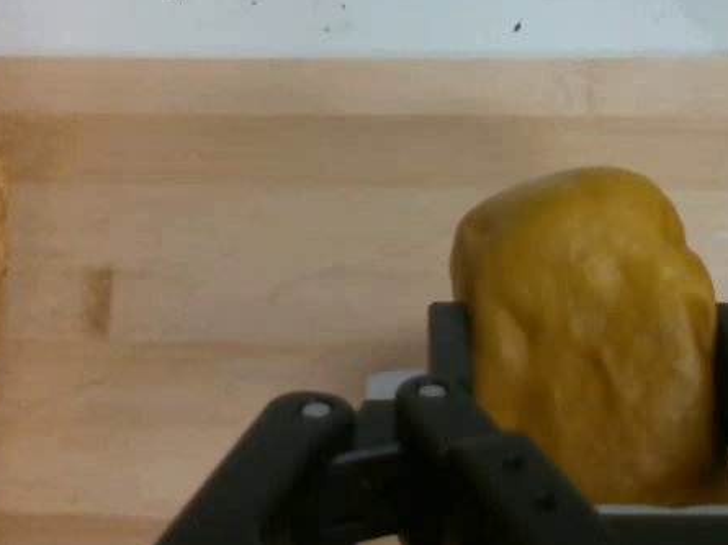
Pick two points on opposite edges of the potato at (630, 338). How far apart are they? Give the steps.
Real size ≈ 4.1 cm
Edges: (474, 360), (716, 327)
Size in pixels = √((716 − 474)² + (360 − 327)²) = 244 px
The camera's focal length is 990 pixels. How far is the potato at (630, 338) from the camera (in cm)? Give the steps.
Distance = focal length × real size ÷ size in pixels = 990 × 4.1 ÷ 244 = 16.6 cm
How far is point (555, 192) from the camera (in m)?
0.181
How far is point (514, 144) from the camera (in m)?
0.303
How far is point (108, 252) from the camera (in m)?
0.299
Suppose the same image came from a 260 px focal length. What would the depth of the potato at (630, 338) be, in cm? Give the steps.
Distance = focal length × real size ÷ size in pixels = 260 × 4.1 ÷ 244 = 4.4 cm
